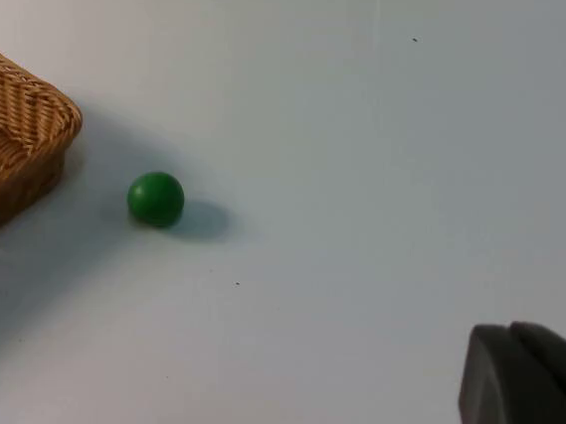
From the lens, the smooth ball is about 48 cm away.
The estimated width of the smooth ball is 5 cm.
